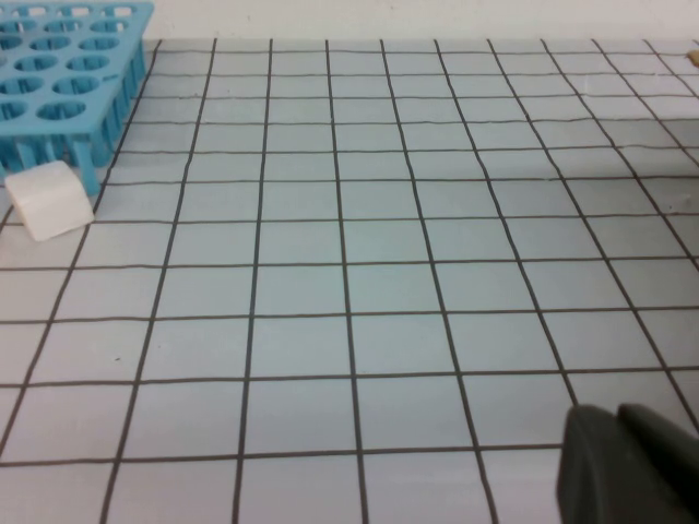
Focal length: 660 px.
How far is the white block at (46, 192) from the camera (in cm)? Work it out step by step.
True span ~ 3.8 cm
Opposite edges: (37, 166), (61, 231)
Span in pixels = sqrt((61 - 37)**2 + (231 - 166)**2) = 69 px
Distance from the camera = focal length * true span / span in pixels = 660 * 3.8 / 69 = 36.3 cm
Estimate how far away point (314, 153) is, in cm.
45.2
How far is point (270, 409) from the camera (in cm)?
29.2
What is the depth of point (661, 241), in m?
0.39
